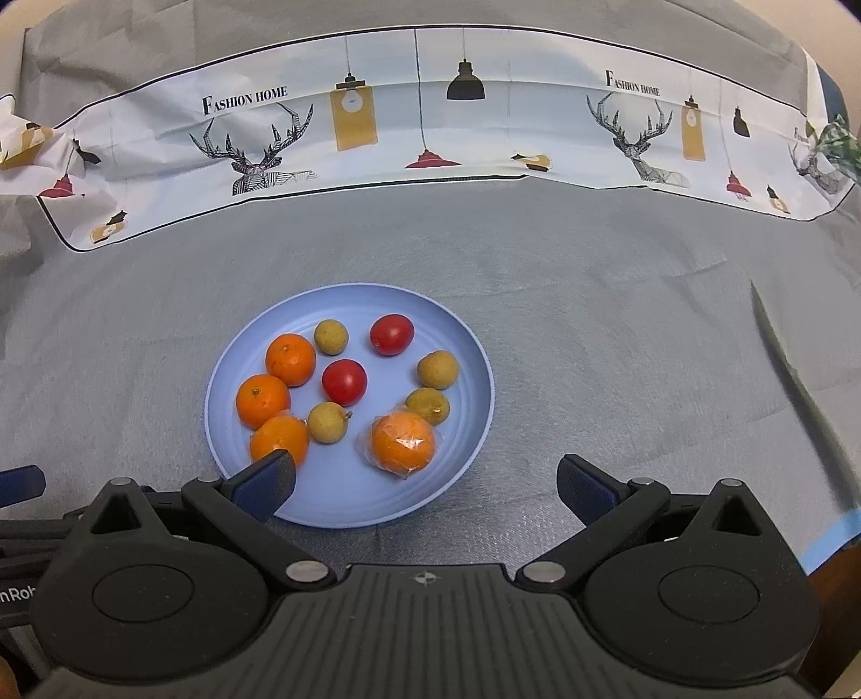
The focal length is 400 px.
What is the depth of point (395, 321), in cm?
30.0
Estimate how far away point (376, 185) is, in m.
0.469
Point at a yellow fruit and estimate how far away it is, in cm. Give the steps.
Pixel: (330, 336)
Edge pixels: (325, 353), (336, 320)
Size in the image = sqrt((336 - 325)^2 + (353 - 320)^2) = 35 px
True size: about 2.7 cm
Depth = focal length * true size / size in the image = 400 * 2.7 / 35 = 30.9 cm
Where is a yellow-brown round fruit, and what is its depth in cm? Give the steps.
Pixel: (429, 404)
Edge pixels: (412, 392), (448, 416)
Size in the image = sqrt((448 - 412)^2 + (416 - 392)^2) = 43 px
True size: about 2.8 cm
Depth = focal length * true size / size in the image = 400 * 2.8 / 43 = 26.0 cm
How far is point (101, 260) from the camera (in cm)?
39.1
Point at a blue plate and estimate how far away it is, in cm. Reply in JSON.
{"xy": [342, 491], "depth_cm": 23.8}
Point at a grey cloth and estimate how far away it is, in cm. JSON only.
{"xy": [623, 290], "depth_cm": 36.5}
